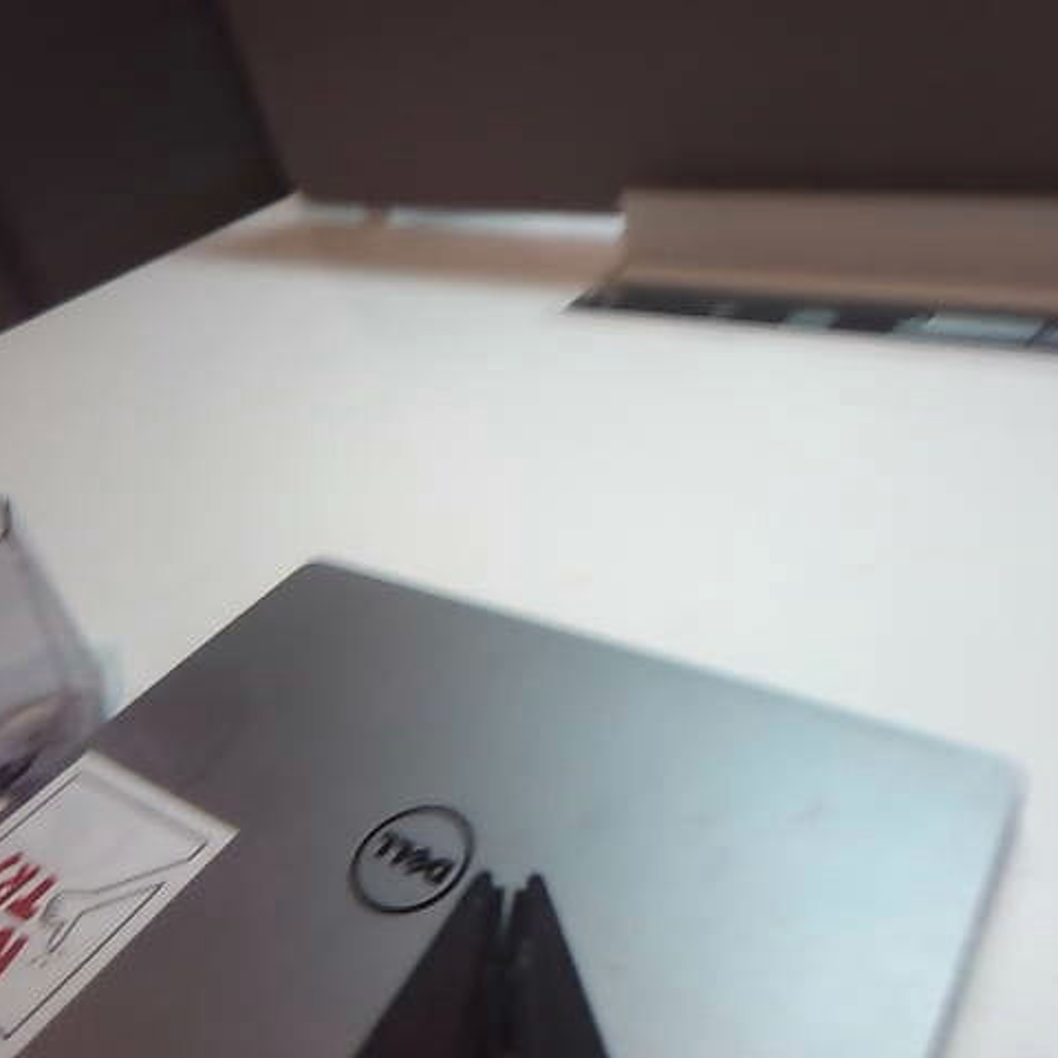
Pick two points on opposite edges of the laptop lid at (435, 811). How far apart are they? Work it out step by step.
True size ~ 35.5 cm
Edges: (1, 811), (1019, 811)
Size in the image = 1019 - 1 = 1018 px
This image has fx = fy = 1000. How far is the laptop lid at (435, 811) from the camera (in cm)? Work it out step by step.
Distance from the camera = focal length * true size / size in the image = 1000 * 35.5 / 1018 = 34.9 cm
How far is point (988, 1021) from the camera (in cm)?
27.2
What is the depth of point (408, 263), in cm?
89.0
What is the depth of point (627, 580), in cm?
45.9
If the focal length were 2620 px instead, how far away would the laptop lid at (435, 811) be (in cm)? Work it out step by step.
Distance from the camera = focal length * true size / size in the image = 2620 * 35.5 / 1018 = 91.4 cm
